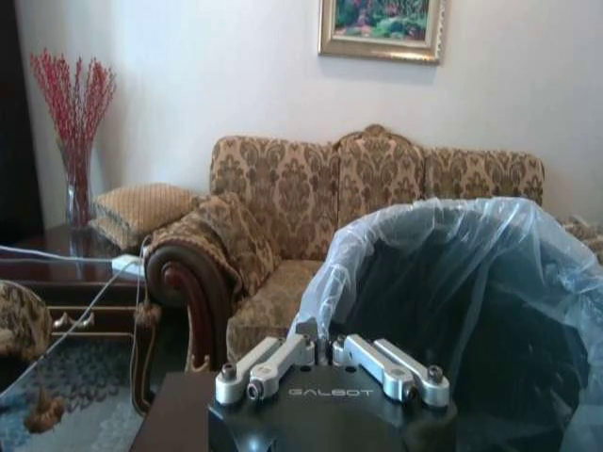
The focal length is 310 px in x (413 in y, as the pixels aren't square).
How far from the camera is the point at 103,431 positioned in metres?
1.335

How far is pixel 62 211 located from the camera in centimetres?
206.2

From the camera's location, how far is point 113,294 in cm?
131.0

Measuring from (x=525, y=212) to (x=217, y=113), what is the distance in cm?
203.3

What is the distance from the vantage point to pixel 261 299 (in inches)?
52.43

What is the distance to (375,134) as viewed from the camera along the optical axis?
2001 millimetres

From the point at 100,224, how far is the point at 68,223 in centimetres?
34.6

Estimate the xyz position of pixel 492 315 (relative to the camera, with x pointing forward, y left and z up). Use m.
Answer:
(0.268, -0.167, -0.059)

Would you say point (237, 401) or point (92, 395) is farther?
point (92, 395)

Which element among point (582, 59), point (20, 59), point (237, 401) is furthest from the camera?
point (582, 59)

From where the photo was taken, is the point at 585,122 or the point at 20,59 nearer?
the point at 20,59

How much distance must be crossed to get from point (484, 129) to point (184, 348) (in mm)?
2221

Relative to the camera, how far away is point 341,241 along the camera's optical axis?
0.238 m

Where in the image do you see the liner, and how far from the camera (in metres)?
(442,245), 0.263 metres

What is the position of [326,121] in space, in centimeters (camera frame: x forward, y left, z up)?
(210.7, -15.6, 55.3)

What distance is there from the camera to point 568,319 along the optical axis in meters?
0.233

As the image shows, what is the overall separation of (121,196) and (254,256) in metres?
0.810

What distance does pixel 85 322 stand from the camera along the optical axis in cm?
132.1
